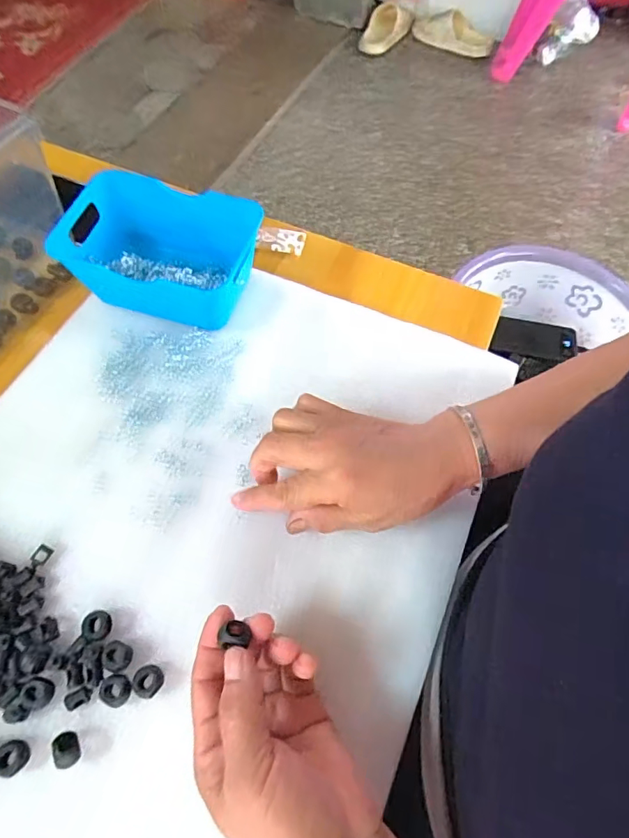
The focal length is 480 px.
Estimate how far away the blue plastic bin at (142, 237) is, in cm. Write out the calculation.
Endpoints: (54, 226), (250, 274)
Physical span ≈ 17.2 cm
Span in the image = sqrt((250 - 54)^2 + (274 - 226)^2) = 202 px
Depth = focal length * physical span / span in the image = 480 * 17.2 / 202 = 40.9 cm
